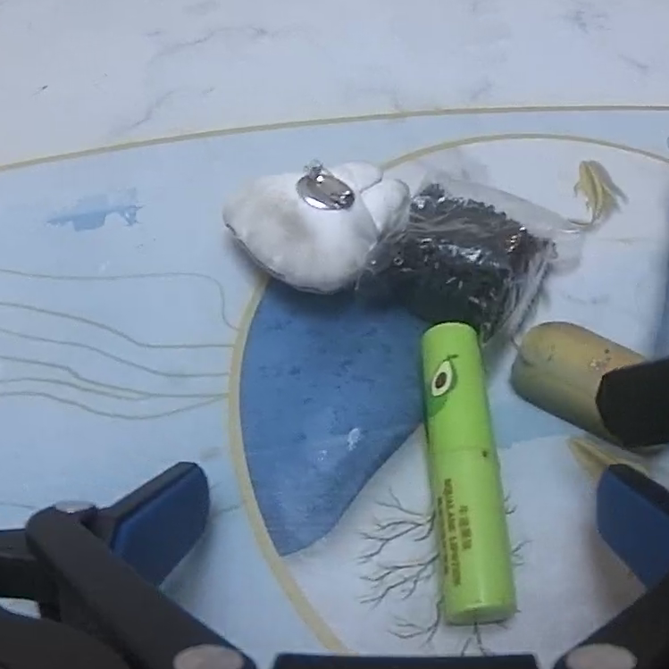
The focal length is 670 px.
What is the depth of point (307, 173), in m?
0.20
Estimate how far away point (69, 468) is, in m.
0.16
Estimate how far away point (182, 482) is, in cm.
13.0
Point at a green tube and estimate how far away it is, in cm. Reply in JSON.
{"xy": [478, 588], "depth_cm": 14.1}
